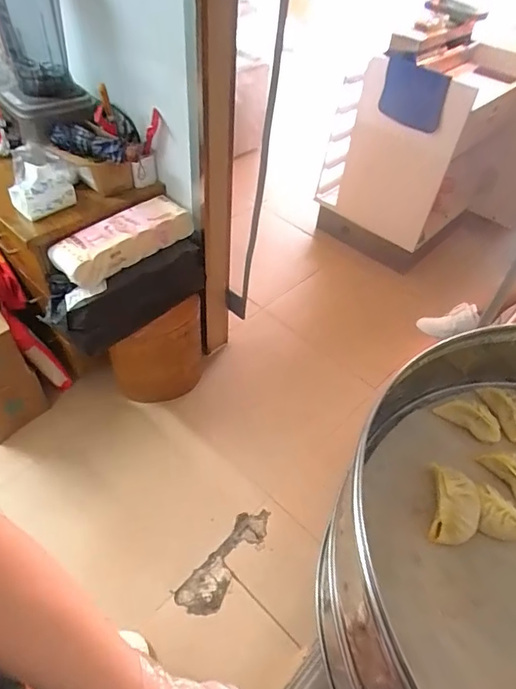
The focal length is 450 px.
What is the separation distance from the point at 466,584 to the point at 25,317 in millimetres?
1529

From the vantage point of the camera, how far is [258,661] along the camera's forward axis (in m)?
1.161

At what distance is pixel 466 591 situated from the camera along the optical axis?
1.353ft

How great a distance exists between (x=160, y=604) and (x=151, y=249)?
40.09 inches

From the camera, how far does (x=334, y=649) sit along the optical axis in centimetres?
45.9

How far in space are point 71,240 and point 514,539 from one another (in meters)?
1.208

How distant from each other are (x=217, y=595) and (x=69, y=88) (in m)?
1.515

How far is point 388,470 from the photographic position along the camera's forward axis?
1.638 feet

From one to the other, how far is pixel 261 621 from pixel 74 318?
3.220 ft

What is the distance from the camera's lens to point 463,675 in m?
0.371

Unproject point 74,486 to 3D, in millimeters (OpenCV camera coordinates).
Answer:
(-611, 471, 1490)

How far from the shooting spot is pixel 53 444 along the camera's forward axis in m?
1.574

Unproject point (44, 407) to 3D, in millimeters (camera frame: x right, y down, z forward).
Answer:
(-766, 225, 1613)

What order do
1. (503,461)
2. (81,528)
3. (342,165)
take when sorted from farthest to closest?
(342,165), (81,528), (503,461)

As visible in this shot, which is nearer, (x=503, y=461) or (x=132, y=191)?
(x=503, y=461)

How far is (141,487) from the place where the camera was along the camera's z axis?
1474mm

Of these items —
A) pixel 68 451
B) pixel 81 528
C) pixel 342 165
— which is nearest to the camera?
pixel 81 528

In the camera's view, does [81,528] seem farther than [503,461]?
Yes

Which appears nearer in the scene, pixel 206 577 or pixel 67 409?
pixel 206 577

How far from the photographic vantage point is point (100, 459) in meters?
1.541

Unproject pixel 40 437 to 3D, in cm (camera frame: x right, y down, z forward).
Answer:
(-76.8, 32.9, 158.6)

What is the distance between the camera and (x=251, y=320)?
201.3cm

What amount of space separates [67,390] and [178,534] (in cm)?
65.6
